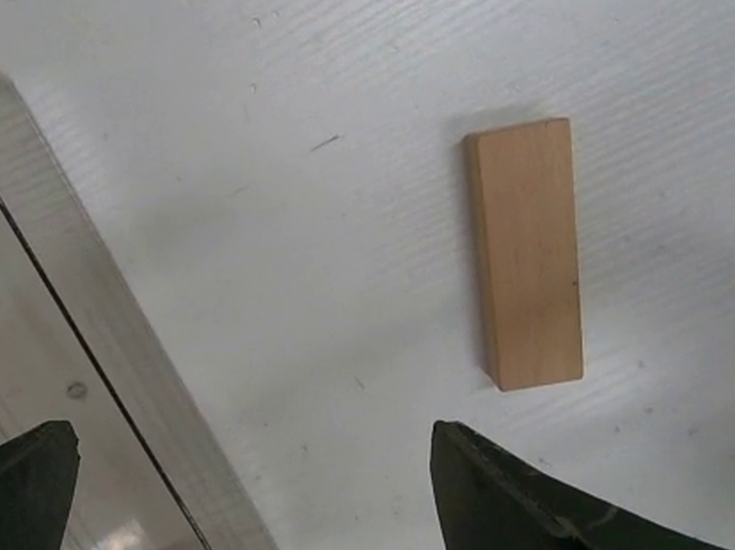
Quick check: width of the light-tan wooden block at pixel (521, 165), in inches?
That'd be about 1.2 inches.

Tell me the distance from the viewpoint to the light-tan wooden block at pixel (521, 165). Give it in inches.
Its depth is about 8.7 inches.

